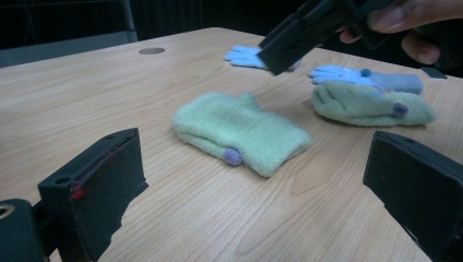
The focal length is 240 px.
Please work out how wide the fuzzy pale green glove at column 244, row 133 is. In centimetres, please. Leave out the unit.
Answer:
10.5
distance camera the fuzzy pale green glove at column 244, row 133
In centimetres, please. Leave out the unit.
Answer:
19.8
